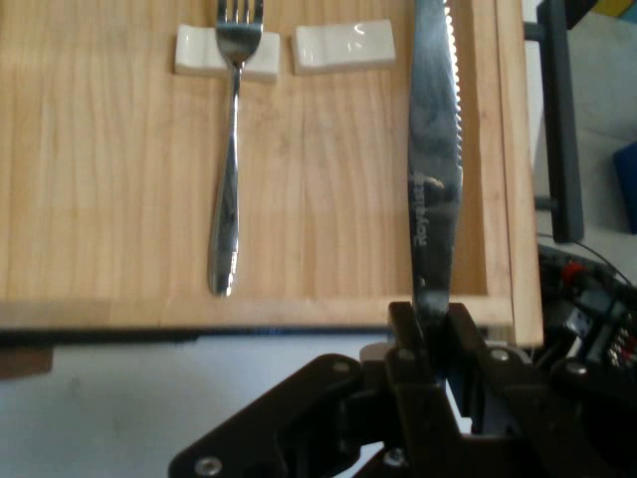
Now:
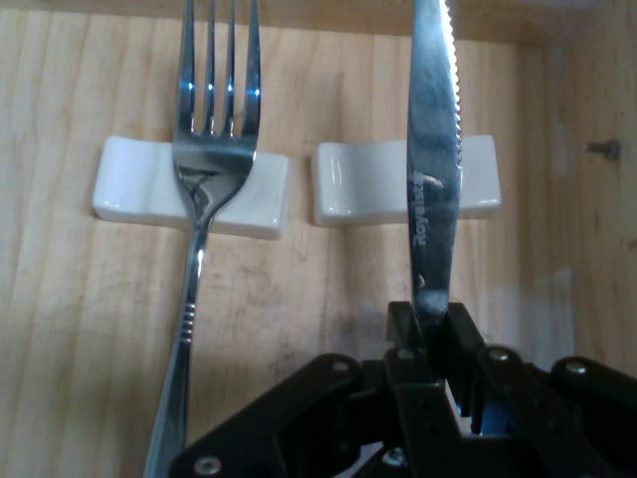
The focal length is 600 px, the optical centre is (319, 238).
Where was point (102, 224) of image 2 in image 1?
[177, 77]
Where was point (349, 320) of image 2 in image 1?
[317, 126]
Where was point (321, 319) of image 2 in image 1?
[303, 126]
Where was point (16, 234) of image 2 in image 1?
[129, 85]
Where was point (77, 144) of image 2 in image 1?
[156, 33]
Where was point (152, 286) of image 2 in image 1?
[209, 111]
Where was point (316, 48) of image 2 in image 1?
out of view
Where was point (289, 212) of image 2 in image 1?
[281, 69]
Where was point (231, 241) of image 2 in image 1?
[250, 85]
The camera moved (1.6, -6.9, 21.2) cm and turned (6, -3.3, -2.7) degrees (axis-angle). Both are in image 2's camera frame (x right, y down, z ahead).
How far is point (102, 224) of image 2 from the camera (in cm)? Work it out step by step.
Same point in image 1: (177, 77)
Lens distortion: small
Corrected for the turn = (177, 77) rotated by (-6, 3.3, 2.7) degrees = (222, 139)
Parallax in x = 222 - 102 = 120 px
Pixels from centre = 222 - 319 = -97 px
Depth = (focal length * move right - pixels from centre * move ahead) / parallax = (600 * 1.6 - (-97) * 21.2) / 120 = (960 - (-2056.4)) / 120 = 3016.4 / 120 = 25.1 cm
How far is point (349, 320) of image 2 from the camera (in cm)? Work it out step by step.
Same point in image 1: (317, 126)
Lens distortion: small
Corrected for the turn = (317, 126) rotated by (-6, 3.3, 2.7) degrees = (355, 191)
Parallax in y = 191 - 320 = -129 px
Pixels from centre = 191 - 238 = -47 px
Depth = (focal length * move down - pixels from centre * move ahead) / parallax = (600 * (-6.9) - (-47) * 21.2) / (-129) = (-4140 - (-996.4)) / (-129) = -3143.6 / (-129) = 24.4 cm
